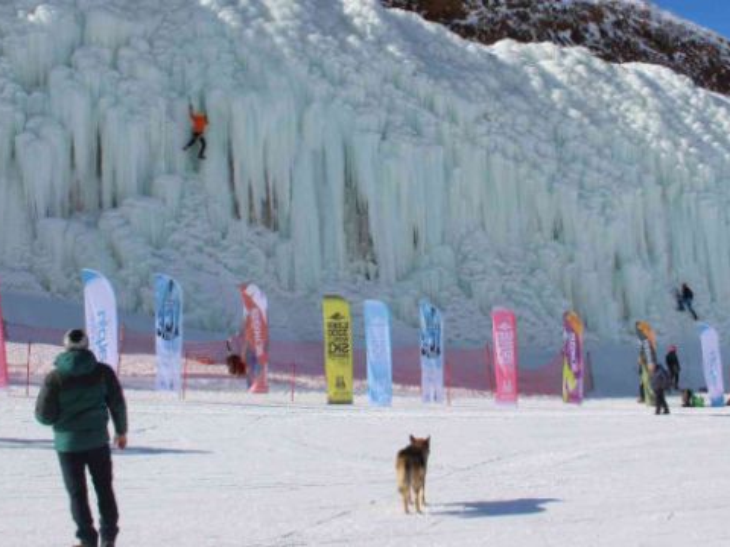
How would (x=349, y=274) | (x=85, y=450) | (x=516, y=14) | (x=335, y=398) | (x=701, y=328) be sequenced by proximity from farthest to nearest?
(x=516, y=14) > (x=349, y=274) > (x=701, y=328) > (x=335, y=398) > (x=85, y=450)

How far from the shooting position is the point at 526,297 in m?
29.9

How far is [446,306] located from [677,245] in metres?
9.28

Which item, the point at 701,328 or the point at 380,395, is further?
the point at 701,328

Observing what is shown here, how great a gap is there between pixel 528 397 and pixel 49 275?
39.3 ft

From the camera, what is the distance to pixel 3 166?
985 inches

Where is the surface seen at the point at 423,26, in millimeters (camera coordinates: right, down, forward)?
(2004, -8478, 34881)

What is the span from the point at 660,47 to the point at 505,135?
118ft

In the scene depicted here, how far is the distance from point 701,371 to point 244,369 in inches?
635

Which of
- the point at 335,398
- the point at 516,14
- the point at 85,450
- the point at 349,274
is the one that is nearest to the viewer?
the point at 85,450

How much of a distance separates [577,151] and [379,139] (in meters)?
7.69

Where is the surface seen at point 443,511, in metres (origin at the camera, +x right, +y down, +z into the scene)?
(0.55, 1.66, 7.12)

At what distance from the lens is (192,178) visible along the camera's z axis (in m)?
27.4

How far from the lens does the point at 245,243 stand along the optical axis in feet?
89.5

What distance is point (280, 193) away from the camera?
28.0m

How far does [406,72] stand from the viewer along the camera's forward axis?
31.2 m

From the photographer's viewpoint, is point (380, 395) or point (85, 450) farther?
point (380, 395)

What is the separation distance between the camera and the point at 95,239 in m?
25.2

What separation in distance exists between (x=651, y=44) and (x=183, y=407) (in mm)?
55178

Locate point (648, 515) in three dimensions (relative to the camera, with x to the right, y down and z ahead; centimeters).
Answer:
(191, 164, 692)

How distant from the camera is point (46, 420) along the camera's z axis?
5.59m

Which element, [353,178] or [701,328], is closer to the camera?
[701,328]

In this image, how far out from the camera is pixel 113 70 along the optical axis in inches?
1084
